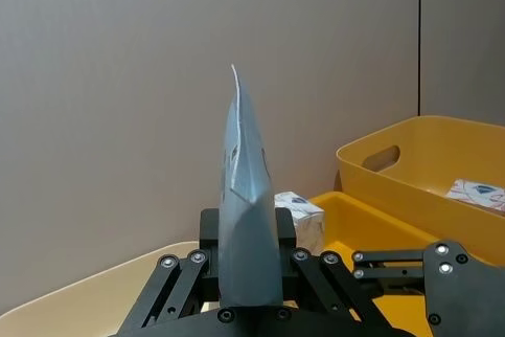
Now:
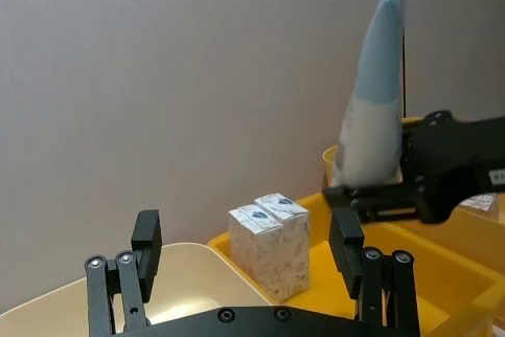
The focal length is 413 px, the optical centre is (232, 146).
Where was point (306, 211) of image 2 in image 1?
[321, 211]
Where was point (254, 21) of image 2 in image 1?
[269, 13]
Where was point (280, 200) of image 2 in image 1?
[293, 199]
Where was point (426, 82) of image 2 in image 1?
[440, 79]
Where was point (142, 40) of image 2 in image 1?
[154, 30]
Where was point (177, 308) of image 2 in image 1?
hidden
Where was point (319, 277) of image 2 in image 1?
hidden
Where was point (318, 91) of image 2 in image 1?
[332, 87]
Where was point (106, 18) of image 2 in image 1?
[117, 7]
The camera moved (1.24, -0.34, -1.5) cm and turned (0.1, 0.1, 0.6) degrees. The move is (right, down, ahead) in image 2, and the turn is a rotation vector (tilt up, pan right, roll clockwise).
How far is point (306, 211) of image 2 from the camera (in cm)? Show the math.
Match in image 1: (321, 211)
Lens distortion: small
Without the rotation = (321, 211) rotated by (-0.1, -0.1, -0.6) degrees = (321, 211)
Disparity in x = 321 - 306 = 15 px
Pixels from centre = 321 - 232 = 89 px
Depth = (focal length * move right - pixels from centre * move ahead) / disparity = (413 * 1.24 - 89 * (-1.5)) / 15 = (512.12 - (-133.5)) / 15 = 645.62 / 15 = 43.0 cm
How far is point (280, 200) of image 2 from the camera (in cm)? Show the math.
Match in image 1: (293, 199)
Lens distortion: small
Without the rotation = (293, 199) rotated by (-0.1, -0.1, -0.6) degrees = (293, 199)
Disparity in x = 293 - 280 = 13 px
Pixels from centre = 293 - 232 = 61 px
Depth = (focal length * move right - pixels from centre * move ahead) / disparity = (413 * 1.24 - 61 * (-1.5)) / 13 = (512.12 - (-91.5)) / 13 = 603.62 / 13 = 46.4 cm
